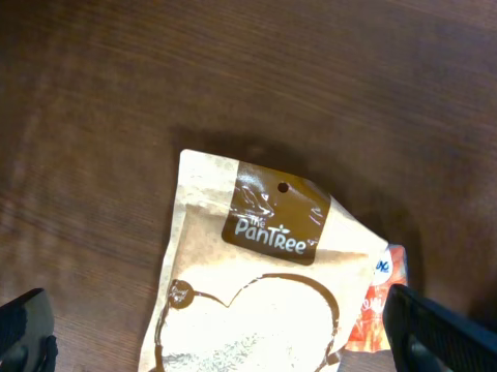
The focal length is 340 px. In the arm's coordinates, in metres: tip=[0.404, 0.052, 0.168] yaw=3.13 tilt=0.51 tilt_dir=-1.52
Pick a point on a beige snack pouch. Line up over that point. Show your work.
Beige snack pouch: at (271, 257)
Spot straight below the gripper: (226, 243)
Offset right in the image ≈ 0.033 m
Offset up in the image ≈ -0.010 m
Image right, in the arm's axes = (cos(yaw), sin(yaw)) = (cos(3.13), sin(3.13)) = (-1.000, 0.012)
Image up, in the arm's axes = (-sin(yaw), cos(yaw)) = (-0.012, -1.000)
Move = offset right · image right + offset up · image up = 0.033 · (-1.000, 0.012) + (-0.010) · (-0.012, -1.000) = (-0.033, 0.010) m
Target = tip + move = (0.404, 0.052) + (-0.033, 0.010) = (0.371, 0.062) m
Distance to move = √((-0.033)² + 0.010²) = 0.034 m
Lined up already (within 0.02 m)? 0.034 ≥ 0.02, so no
